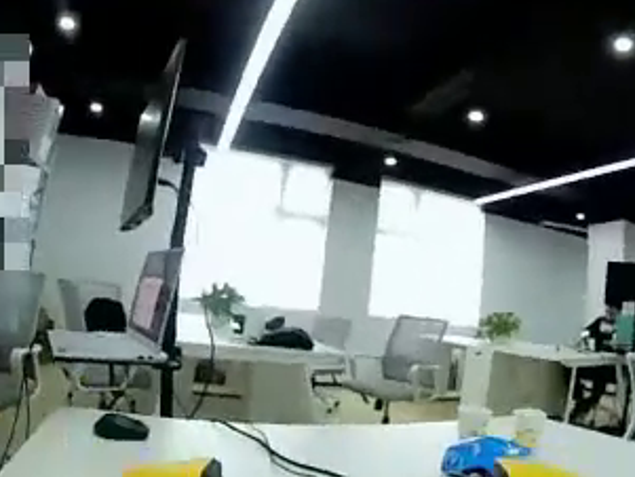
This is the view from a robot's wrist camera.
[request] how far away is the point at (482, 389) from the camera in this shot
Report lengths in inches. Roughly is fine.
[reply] roughly 139 inches
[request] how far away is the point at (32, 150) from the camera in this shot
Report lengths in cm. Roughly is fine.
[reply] roughly 267 centimetres
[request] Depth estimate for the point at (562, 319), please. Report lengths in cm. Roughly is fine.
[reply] roughly 533 centimetres
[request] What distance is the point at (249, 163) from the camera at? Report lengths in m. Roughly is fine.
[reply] roughly 4.89 metres
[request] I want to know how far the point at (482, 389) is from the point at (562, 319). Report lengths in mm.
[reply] roughly 2612 millimetres
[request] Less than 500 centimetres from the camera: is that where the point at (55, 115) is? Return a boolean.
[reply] true
